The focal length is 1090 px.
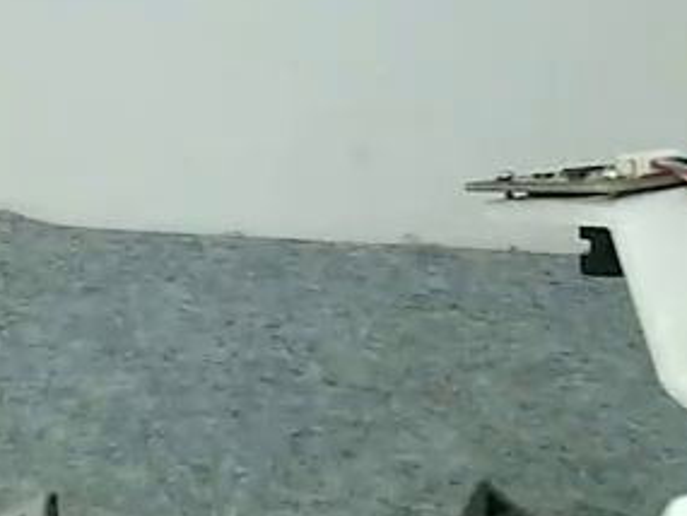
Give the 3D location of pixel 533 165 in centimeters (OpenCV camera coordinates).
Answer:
(7.9, -3.9, 48.1)

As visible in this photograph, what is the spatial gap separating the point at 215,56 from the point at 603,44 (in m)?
0.15

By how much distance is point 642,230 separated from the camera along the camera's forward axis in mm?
185

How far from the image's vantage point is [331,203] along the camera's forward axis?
0.48m

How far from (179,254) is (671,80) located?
209mm

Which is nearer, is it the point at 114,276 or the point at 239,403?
the point at 239,403

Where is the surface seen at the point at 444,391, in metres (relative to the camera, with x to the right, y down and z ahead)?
(0.036, 0.048, 0.396)

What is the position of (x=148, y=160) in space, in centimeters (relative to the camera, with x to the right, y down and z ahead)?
(-8.3, -4.2, 46.1)

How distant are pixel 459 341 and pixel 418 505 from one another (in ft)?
0.31

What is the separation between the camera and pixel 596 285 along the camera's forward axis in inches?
18.53

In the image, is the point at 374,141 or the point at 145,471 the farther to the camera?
the point at 374,141

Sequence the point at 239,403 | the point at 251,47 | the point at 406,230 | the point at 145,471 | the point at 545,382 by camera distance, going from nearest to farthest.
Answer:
the point at 145,471
the point at 239,403
the point at 545,382
the point at 251,47
the point at 406,230

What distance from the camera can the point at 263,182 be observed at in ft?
1.55

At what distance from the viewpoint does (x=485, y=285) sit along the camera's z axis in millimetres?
462

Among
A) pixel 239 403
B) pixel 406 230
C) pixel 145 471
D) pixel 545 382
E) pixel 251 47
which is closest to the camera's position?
pixel 145 471

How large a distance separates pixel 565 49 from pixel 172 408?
0.708ft

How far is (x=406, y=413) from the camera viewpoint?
382 mm

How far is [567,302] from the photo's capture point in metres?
0.46

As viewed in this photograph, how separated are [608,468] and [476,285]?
112 mm

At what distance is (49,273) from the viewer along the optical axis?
0.43m

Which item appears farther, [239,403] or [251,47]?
[251,47]

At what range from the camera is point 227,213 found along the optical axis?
1.569 ft
